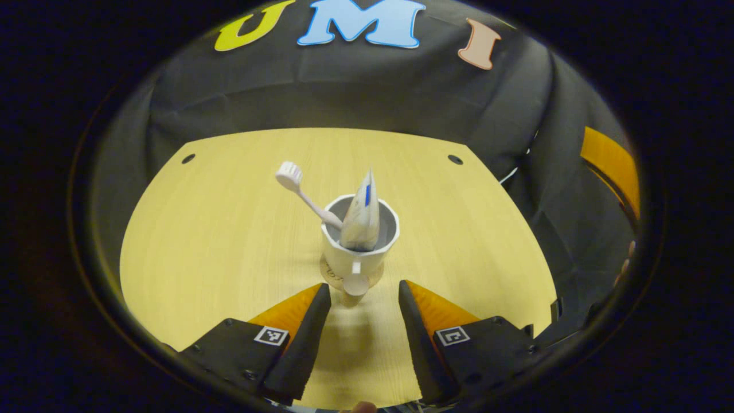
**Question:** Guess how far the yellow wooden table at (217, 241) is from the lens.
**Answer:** 23 cm

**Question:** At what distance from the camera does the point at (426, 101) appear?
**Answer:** 46 cm

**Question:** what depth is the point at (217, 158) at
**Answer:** 36 cm

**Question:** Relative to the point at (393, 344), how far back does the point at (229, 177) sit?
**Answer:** 14 cm

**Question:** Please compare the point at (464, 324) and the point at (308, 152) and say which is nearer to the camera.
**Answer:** the point at (464, 324)

